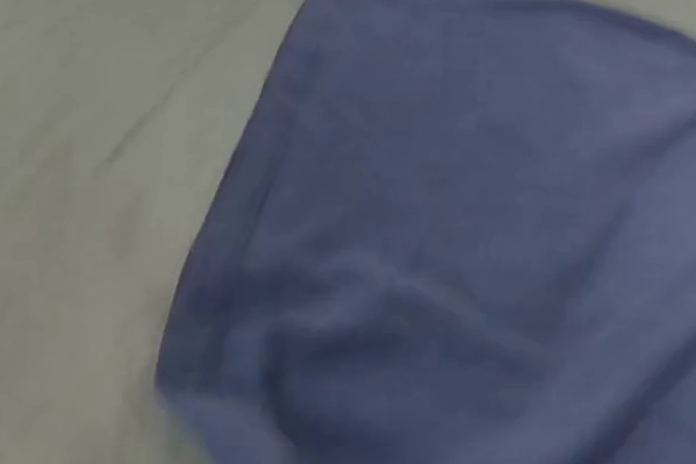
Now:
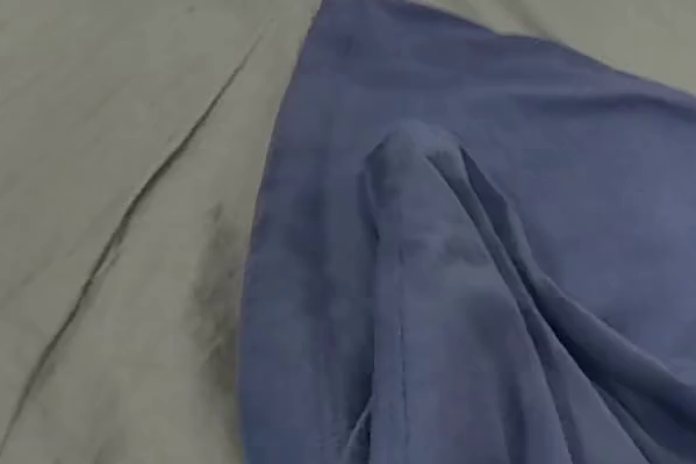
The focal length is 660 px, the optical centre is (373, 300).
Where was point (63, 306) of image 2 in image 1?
[157, 99]
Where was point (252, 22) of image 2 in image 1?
out of view
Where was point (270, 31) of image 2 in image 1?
out of view
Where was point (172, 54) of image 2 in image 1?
out of view
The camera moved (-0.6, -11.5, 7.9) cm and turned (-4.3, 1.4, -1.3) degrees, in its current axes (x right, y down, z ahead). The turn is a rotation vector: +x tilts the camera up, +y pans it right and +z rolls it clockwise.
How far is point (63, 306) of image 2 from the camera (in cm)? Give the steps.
Match in image 1: (157, 99)
Lens distortion: too large to triangulate
Estimated depth ~ 19.0 cm
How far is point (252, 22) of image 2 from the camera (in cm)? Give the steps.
Match in image 1: out of view, so can't triangulate
Estimated depth ~ 28.1 cm
